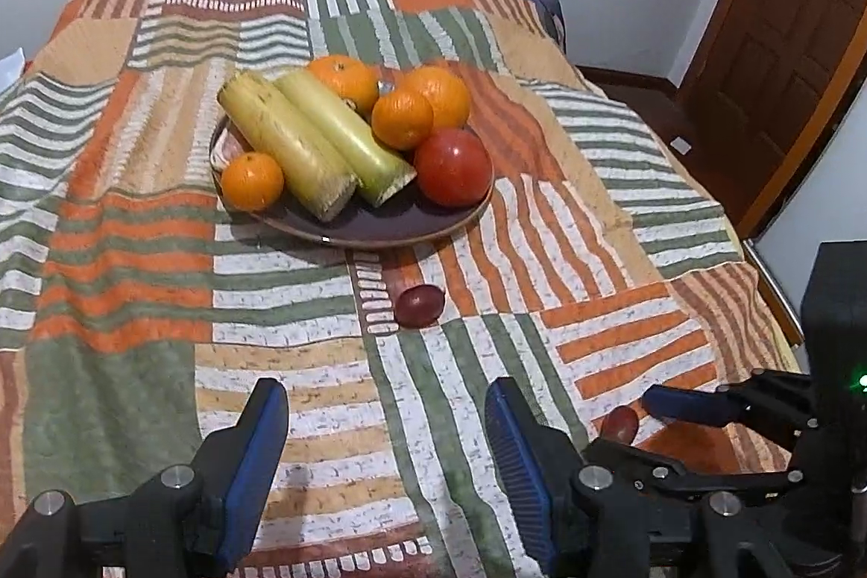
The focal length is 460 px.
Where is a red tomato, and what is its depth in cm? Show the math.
Pixel: (452, 162)
Edges: (443, 128), (462, 206)
Span in pixels = √((462 − 443)² + (206 − 128)²) = 80 px
True span ≈ 4.9 cm
Depth = focal length × true span / span in pixels = 460 × 4.9 / 80 = 28.2 cm
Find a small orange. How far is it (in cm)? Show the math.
Pixel: (253, 180)
Edges: (229, 202), (276, 162)
Span in pixels = √((276 − 229)² + (202 − 162)²) = 62 px
True span ≈ 3.3 cm
Depth = focal length × true span / span in pixels = 460 × 3.3 / 62 = 24.5 cm
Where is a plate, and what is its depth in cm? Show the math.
Pixel: (406, 220)
Edges: (266, 224), (483, 210)
Span in pixels = √((483 − 266)² + (224 − 210)²) = 217 px
True span ≈ 12.9 cm
Depth = focal length × true span / span in pixels = 460 × 12.9 / 217 = 27.3 cm
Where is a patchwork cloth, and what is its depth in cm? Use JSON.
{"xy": [66, 311], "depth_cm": 19.6}
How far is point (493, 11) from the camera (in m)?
0.514
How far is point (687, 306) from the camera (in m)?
0.274
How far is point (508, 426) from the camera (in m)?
0.093
